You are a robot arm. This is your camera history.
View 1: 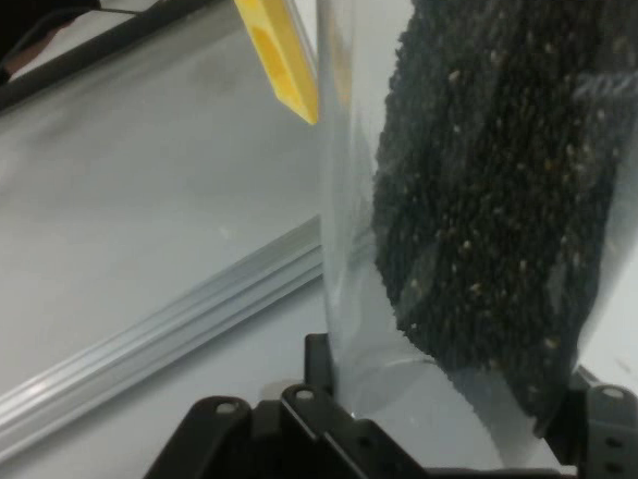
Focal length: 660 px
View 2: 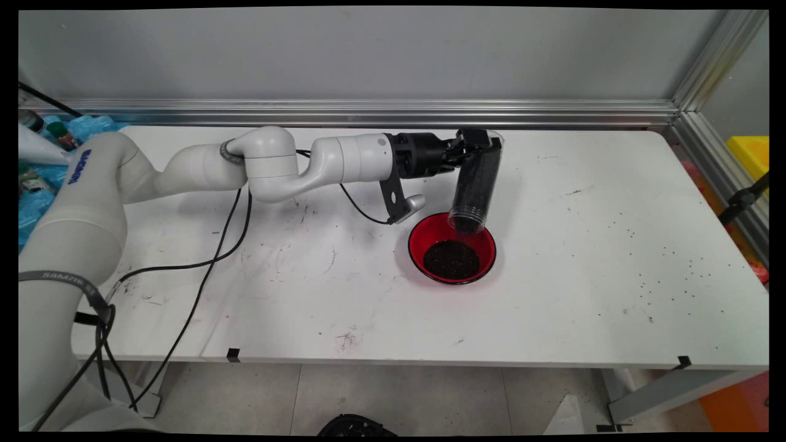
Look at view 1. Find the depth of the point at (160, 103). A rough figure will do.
around 1.6 metres
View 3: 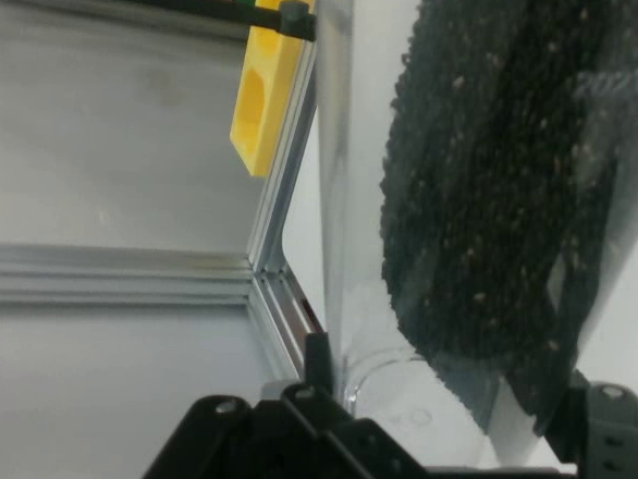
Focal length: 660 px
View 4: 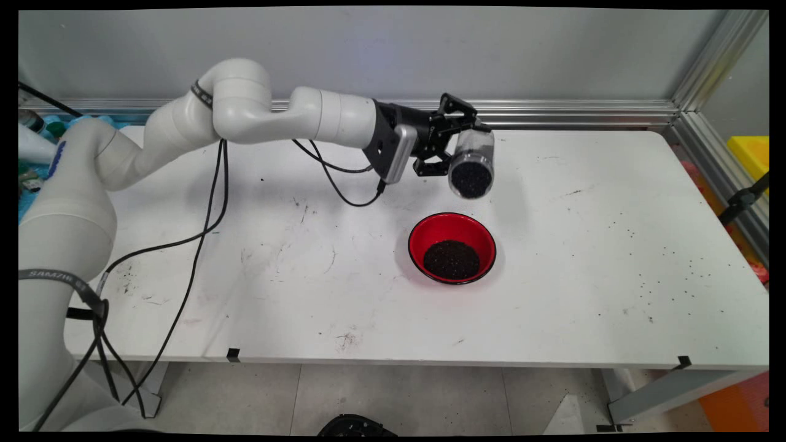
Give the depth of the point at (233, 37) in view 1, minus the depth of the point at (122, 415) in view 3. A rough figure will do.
1.1 metres
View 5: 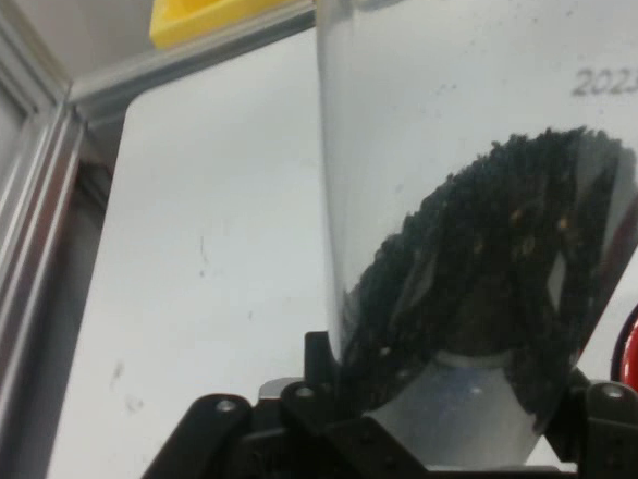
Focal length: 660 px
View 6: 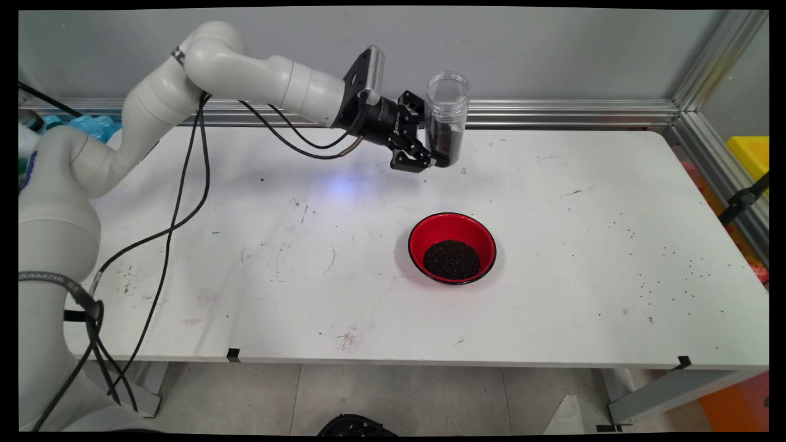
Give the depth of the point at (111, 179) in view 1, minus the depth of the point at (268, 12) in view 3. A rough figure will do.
0.7 metres
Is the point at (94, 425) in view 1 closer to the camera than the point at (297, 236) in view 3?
no
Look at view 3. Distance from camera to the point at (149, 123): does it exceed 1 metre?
yes
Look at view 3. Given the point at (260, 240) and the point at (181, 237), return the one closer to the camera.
the point at (260, 240)
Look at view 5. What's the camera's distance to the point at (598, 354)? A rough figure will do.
around 0.4 metres
